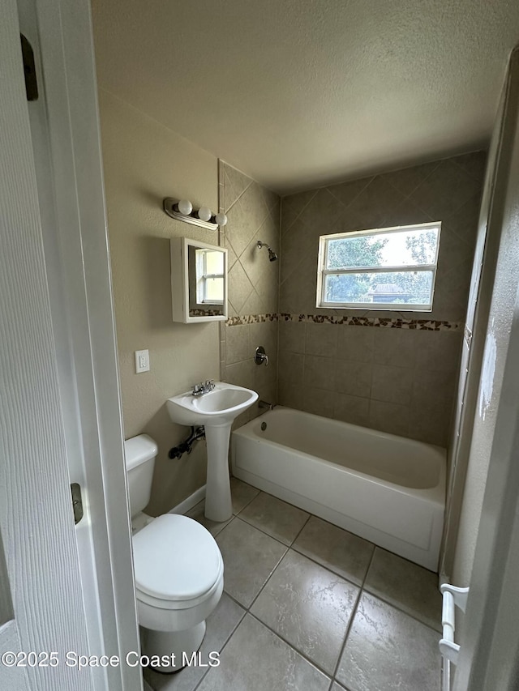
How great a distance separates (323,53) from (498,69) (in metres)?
0.76

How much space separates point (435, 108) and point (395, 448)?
2213 millimetres

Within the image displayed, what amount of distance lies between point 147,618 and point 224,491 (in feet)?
2.91

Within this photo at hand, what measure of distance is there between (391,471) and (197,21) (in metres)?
2.84

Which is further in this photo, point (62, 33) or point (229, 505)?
point (229, 505)

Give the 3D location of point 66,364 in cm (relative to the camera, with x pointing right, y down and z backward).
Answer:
(-32, 3, -46)

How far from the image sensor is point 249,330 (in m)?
2.39

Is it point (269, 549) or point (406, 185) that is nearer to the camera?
point (269, 549)

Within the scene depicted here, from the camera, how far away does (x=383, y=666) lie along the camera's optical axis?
3.71ft

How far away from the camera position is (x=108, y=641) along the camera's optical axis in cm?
57

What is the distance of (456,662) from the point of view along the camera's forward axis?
611mm

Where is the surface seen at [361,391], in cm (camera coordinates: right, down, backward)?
(89, 40, -240)

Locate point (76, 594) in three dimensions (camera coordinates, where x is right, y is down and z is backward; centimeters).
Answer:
(-30, 41, -46)

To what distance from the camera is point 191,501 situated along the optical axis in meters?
2.01

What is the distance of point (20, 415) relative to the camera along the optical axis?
0.36 meters

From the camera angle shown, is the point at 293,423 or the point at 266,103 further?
the point at 293,423

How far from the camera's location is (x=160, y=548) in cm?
117

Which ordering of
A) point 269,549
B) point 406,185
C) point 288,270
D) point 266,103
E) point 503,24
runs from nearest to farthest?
point 503,24, point 266,103, point 269,549, point 406,185, point 288,270

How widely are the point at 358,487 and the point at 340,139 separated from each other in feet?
7.09

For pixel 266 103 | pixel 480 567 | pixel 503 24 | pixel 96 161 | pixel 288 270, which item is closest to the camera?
pixel 480 567

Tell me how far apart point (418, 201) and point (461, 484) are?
6.12 ft

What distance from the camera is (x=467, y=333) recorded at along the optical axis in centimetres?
158

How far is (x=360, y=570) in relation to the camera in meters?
1.54
